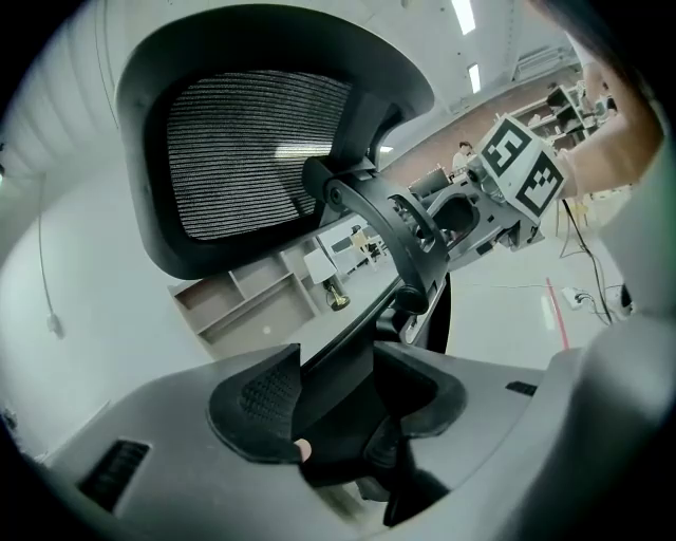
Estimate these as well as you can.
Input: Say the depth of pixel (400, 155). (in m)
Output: Around 4.447 m.
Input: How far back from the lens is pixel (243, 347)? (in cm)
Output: 77.9 cm or so.
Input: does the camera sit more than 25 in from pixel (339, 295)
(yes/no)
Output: Yes.
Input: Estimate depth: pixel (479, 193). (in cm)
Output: About 15.1 cm from the camera.
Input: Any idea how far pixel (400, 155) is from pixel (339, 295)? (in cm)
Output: Around 560.9 cm, point to point.
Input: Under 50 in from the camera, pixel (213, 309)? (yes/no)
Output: Yes.
